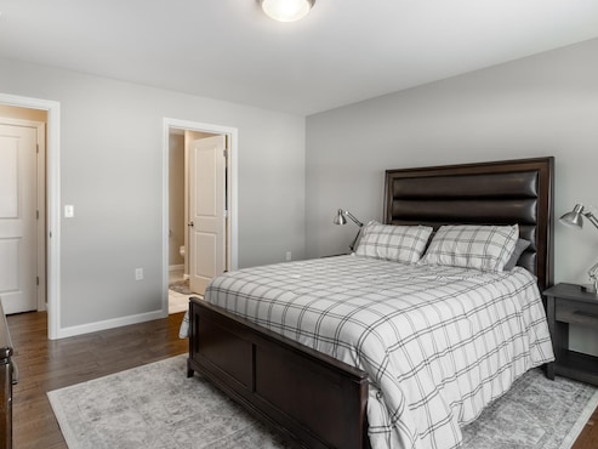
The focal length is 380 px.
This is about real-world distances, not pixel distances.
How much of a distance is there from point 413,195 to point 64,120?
335 cm

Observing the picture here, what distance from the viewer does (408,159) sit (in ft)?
13.4

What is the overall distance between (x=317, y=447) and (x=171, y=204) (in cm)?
582

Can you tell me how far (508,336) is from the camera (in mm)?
2324

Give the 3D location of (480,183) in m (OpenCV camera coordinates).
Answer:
(1.58, -0.35, 3.32)

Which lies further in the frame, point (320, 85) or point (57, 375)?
point (320, 85)

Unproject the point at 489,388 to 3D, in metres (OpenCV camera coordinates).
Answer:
(1.04, 0.90, 2.06)

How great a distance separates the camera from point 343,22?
258 cm

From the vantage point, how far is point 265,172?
498 cm

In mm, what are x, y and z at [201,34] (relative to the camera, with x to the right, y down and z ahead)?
(-698, -1362, 2775)

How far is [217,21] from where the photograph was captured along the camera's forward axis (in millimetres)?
2575

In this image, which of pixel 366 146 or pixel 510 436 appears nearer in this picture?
pixel 510 436

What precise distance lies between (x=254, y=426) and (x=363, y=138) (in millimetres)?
3418

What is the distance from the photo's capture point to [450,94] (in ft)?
12.1

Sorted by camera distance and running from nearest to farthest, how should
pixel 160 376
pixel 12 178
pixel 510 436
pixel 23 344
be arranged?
pixel 510 436 < pixel 160 376 < pixel 23 344 < pixel 12 178

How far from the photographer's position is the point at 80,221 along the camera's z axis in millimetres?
3612

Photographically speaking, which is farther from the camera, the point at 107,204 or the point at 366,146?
the point at 366,146

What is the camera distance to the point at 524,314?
2.56m

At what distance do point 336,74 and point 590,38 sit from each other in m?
1.96

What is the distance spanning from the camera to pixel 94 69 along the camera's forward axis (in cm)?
349

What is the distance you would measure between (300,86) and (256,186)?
1.43m

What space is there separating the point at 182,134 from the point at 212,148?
2114 millimetres

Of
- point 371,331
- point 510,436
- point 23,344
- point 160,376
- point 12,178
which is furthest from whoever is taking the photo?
point 12,178
